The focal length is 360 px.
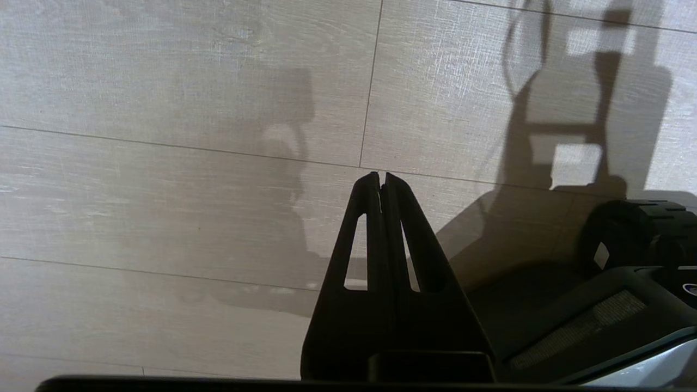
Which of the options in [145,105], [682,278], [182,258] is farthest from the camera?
[182,258]

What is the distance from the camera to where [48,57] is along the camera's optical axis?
401 millimetres

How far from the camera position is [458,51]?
1.287ft

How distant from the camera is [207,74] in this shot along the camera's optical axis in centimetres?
40.5

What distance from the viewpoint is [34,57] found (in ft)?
1.317

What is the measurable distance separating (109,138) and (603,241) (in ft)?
2.042

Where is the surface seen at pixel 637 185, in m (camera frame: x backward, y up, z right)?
(-0.453, 0.017, 0.369)

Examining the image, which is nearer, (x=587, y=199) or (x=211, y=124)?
(x=211, y=124)

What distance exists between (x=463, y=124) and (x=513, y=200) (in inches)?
4.99

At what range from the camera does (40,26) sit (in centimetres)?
38.8

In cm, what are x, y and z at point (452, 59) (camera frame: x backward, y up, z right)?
(-39.5, 15.6, 11.3)

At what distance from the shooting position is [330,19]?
38.1 cm

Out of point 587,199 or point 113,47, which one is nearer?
point 113,47

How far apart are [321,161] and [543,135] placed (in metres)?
0.273

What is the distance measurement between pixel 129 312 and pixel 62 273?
0.111 m

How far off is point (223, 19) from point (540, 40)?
34.7cm

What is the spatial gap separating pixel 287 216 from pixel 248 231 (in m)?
0.061

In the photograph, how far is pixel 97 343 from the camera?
0.573 m

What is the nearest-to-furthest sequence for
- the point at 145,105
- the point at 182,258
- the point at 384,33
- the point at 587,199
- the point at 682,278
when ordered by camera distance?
the point at 682,278, the point at 384,33, the point at 145,105, the point at 587,199, the point at 182,258

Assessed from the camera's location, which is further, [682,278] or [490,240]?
[490,240]

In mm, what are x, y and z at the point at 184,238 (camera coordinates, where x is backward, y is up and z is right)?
(-493, -54, -231)

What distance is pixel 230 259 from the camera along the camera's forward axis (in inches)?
19.90

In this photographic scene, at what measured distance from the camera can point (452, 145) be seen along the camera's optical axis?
1.428 feet
